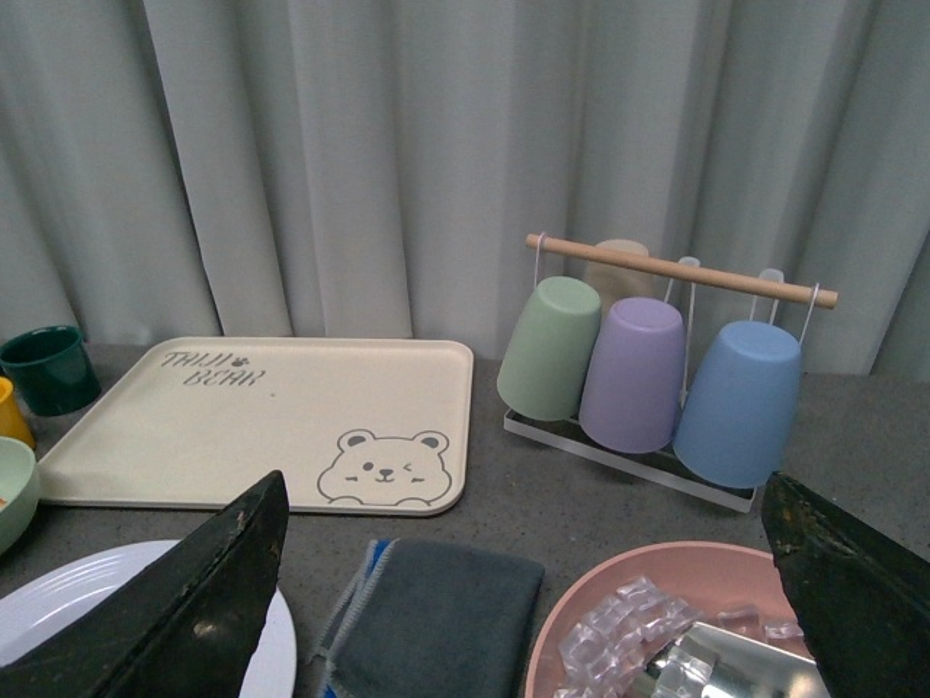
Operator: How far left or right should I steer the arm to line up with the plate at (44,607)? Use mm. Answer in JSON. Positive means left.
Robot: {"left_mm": 295}
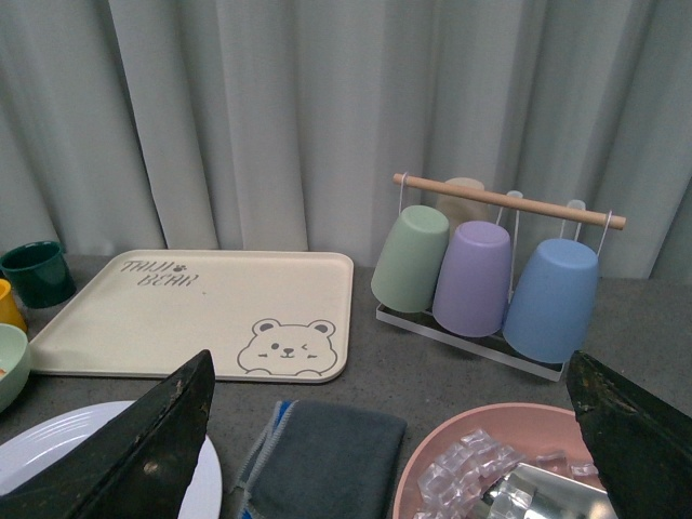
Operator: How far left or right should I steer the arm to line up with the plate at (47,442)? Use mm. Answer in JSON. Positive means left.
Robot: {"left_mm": 288}
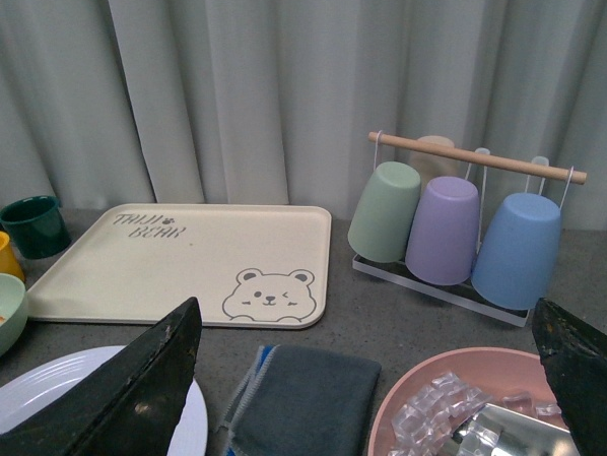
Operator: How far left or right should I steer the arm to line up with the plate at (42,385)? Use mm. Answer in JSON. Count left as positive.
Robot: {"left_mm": 289}
